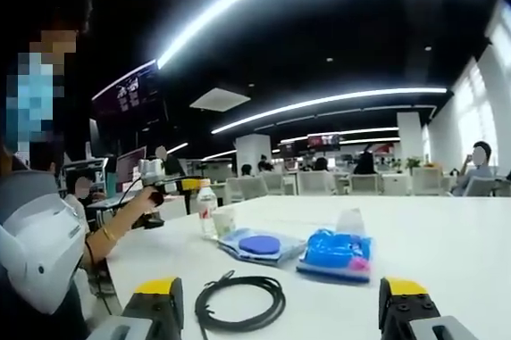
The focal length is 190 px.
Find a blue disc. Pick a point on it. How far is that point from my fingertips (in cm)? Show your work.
Where the fingertips would meet: at (292, 273), depth ≈ 12.8 cm
Blue disc: at (258, 244), depth ≈ 43.6 cm
Ahead = object depth - fingertip depth = 43.6 - 12.8 = 30.8 cm
Right of the fingertips ≈ -5.4 cm
Down from the fingertips ≈ 5.9 cm
Total distance = sqrt(ahead^2 + right^2 + down^2) = sqrt(30.8^2 + (-5.4)^2 + 5.9^2) = 31.8 cm
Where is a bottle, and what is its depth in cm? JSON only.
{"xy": [207, 203], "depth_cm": 53.1}
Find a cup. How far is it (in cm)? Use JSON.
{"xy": [222, 216], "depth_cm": 51.3}
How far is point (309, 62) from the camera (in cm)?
292.5
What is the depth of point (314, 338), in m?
0.17
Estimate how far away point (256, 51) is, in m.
2.54
